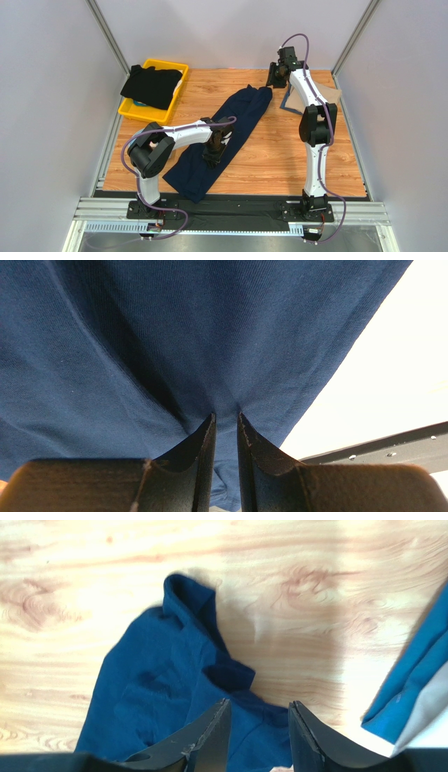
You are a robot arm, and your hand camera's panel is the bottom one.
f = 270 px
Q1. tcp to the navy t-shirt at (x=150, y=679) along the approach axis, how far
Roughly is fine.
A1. 9 centimeters

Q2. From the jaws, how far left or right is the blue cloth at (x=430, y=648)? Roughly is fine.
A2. right 12 centimeters

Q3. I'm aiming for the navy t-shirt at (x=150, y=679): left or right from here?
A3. left

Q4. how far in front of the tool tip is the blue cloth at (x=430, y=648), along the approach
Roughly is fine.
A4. 6 centimeters

